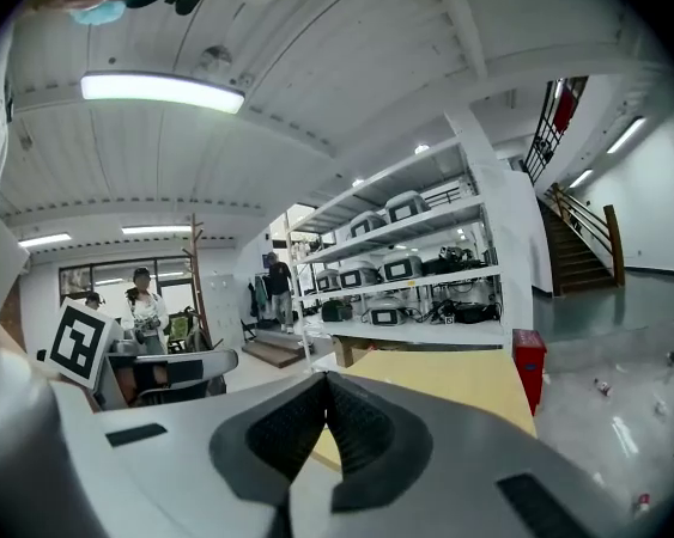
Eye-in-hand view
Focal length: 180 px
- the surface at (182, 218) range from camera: 8.8 ft.
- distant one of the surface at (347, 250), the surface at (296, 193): The surface at (296, 193).
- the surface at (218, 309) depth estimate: 11.8 ft.
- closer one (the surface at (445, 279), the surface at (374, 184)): The surface at (445, 279).
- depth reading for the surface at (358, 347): 5.2 ft.
